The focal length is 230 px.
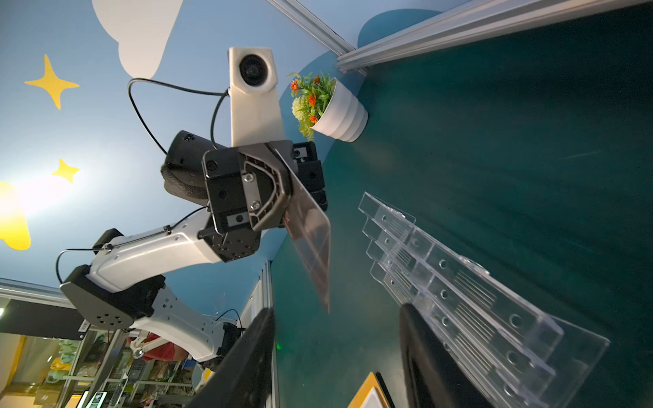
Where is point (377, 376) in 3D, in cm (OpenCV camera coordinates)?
(6.4, 23.3, 29.9)

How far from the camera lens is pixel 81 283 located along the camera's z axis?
0.982 ft

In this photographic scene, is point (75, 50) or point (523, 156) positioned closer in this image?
point (523, 156)

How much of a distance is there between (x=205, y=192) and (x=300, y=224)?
6.81 inches

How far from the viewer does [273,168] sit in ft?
0.452

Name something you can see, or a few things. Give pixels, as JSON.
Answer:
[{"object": "card", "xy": [308, 240]}]

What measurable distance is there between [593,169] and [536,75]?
0.425 feet

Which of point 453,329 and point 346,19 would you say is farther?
point 346,19

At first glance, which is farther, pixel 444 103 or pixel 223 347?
pixel 223 347

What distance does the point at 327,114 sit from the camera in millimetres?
534

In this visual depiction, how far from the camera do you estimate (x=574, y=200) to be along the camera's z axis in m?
0.199

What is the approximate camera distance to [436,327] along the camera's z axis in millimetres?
253

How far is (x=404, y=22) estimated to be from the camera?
1.421 ft

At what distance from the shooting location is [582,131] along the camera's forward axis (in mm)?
211

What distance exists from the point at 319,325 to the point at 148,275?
300 mm

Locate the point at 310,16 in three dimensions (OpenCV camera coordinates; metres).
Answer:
(-0.052, -0.441, 0.638)

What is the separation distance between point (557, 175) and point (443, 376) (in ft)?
0.809

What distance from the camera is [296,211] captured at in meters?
0.132
